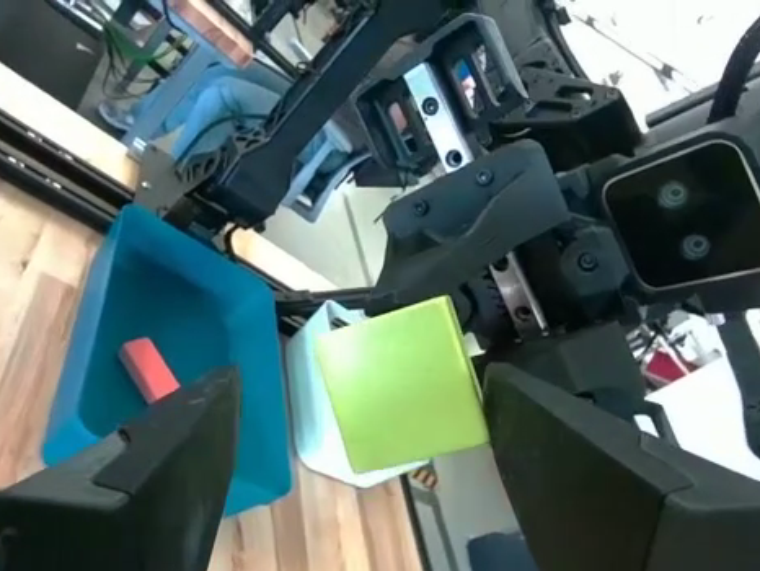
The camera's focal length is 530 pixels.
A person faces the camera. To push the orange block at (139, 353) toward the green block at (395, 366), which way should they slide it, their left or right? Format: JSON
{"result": "left"}
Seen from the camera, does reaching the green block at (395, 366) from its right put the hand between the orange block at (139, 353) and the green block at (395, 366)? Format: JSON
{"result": "no"}
